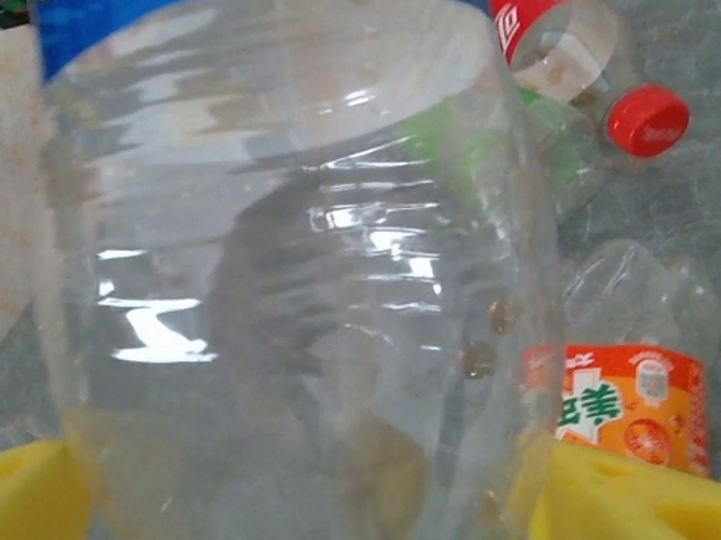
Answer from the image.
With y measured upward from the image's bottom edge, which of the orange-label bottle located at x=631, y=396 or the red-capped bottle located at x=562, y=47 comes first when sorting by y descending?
the red-capped bottle
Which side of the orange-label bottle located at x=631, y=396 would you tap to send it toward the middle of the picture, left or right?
right
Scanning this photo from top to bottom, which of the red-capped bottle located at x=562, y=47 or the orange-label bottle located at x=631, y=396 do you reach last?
the orange-label bottle
